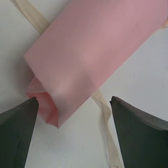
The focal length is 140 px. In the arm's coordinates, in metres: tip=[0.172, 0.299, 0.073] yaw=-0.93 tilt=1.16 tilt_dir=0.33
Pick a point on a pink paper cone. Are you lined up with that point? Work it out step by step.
Pink paper cone: pixel (93, 49)
Spot straight below the gripper: (67, 101)
Error right in the picture ≈ 0.021 m
Error up in the picture ≈ 0.060 m
Picture right, in the arm's axes = (cos(yaw), sin(yaw)) = (cos(-0.93), sin(-0.93)) = (0.598, -0.802)
Picture up, in the arm's axes = (-sin(yaw), cos(yaw)) = (0.802, 0.598)
Move = error right · picture right + error up · picture up = 0.021 · (0.598, -0.802) + 0.060 · (0.802, 0.598) = (0.061, 0.019) m
New position = tip + move = (0.172, 0.299) + (0.061, 0.019) = (0.233, 0.318) m
Distance to move = √(0.061² + 0.019²) = 0.064 m
Lined up (within 0.02 m)? 0.064 ≥ 0.02, so no
